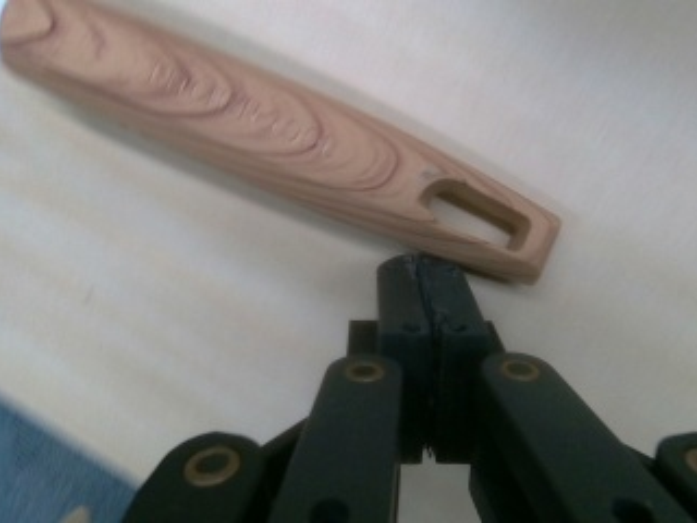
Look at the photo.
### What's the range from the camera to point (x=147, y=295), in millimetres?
138 millimetres

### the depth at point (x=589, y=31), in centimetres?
11.4 centimetres

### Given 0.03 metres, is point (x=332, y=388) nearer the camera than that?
no

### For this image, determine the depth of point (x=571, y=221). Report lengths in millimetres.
120 millimetres

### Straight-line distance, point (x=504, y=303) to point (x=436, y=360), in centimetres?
5.3 centimetres

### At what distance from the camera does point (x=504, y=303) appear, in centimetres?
12.5 centimetres

